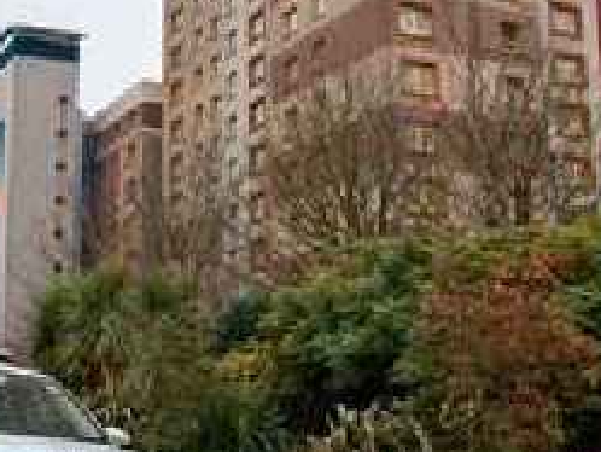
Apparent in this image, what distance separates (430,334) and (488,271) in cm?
255

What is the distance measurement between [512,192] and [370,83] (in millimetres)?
6132

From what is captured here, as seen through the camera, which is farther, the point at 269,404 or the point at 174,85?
the point at 174,85

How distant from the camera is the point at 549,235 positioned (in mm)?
16405

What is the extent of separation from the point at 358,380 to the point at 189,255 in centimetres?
1756

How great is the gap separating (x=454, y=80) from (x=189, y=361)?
59.7 feet

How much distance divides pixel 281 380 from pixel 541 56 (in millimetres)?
16057

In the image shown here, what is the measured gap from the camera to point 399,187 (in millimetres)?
26689

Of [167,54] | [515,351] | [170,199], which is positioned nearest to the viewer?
[515,351]

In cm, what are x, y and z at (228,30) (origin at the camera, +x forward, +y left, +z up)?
(6798, 413, 1114)

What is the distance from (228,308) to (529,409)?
10830 mm

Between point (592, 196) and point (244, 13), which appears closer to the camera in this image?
point (592, 196)

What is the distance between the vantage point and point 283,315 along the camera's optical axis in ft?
60.9

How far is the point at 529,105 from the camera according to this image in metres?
27.2

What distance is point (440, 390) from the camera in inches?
519

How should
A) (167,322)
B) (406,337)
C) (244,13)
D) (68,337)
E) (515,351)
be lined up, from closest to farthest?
(515,351)
(406,337)
(167,322)
(68,337)
(244,13)

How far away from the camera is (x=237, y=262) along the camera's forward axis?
39.1 m

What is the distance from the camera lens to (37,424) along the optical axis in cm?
672

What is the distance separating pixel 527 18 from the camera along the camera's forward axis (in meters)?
56.5

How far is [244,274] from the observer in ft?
108

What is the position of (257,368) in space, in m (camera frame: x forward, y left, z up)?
(18.37, 0.68, -2.15)

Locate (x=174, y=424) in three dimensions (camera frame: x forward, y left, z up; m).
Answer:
(17.28, 1.81, -2.83)
